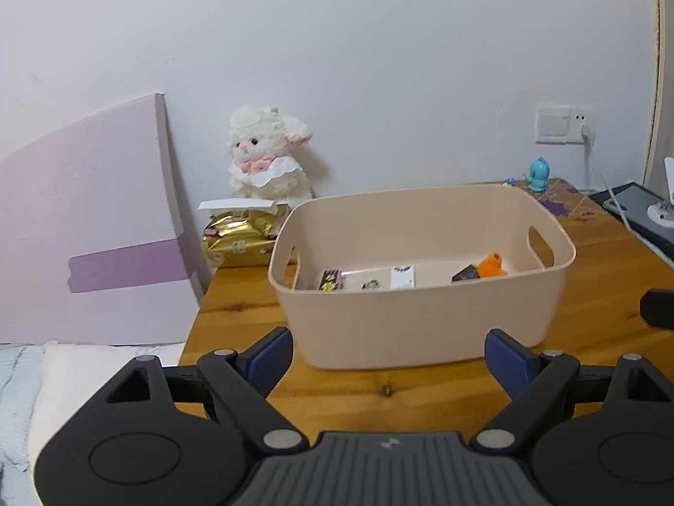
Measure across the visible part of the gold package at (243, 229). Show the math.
Real span ≈ 8.6 cm
Endpoints: (243, 210), (243, 266)
Apparent span = 266 - 210 = 56 px
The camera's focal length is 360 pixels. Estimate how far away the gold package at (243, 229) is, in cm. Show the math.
Depth = focal length · real span / apparent span = 360 · 8.6 / 56 = 55.3 cm
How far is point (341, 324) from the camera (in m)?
0.302
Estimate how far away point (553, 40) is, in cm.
62.2
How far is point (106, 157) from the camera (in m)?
0.544
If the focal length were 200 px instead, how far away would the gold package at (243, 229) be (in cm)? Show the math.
Depth = focal length · real span / apparent span = 200 · 8.6 / 56 = 30.7 cm
